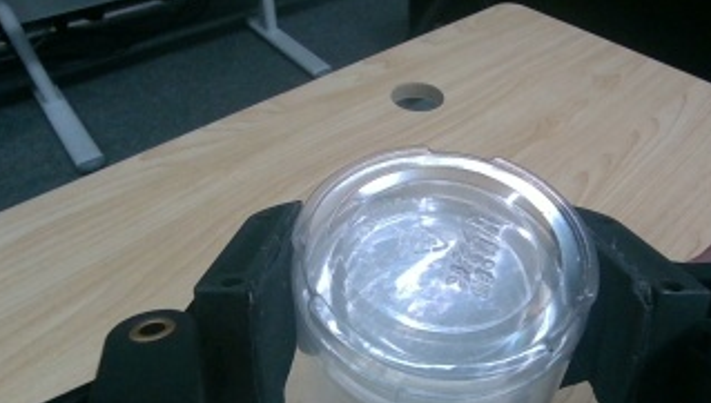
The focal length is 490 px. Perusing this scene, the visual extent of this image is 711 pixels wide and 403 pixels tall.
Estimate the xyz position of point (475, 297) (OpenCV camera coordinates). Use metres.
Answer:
(0.021, 0.017, 0.083)

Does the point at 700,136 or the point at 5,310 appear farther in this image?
the point at 700,136

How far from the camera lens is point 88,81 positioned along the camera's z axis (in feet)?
5.30

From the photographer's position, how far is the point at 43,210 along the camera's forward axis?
360 mm

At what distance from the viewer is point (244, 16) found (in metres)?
1.95

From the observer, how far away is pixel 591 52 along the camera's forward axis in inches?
20.63

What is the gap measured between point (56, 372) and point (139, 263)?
7.9 centimetres

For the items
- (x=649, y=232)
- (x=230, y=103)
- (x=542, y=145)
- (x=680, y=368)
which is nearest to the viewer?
(x=680, y=368)

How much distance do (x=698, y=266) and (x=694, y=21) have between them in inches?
42.98

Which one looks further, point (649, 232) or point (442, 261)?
point (649, 232)

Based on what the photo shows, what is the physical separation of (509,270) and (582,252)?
0.046ft

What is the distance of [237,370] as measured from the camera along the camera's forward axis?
0.08m

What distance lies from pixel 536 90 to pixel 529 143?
0.09m

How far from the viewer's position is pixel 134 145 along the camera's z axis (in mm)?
1376

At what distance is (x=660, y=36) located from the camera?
105.2cm

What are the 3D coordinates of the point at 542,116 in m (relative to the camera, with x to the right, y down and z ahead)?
(0.172, -0.077, 0.438)

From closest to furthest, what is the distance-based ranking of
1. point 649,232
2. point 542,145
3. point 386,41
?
point 649,232 → point 542,145 → point 386,41

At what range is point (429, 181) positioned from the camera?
0.10m

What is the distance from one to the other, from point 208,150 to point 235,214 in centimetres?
8.1

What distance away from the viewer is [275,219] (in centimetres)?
9.6

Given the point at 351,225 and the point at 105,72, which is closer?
the point at 351,225

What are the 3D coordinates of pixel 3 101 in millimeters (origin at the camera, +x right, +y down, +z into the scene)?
(-1071, -304, 1548)

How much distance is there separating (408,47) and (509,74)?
0.11 metres
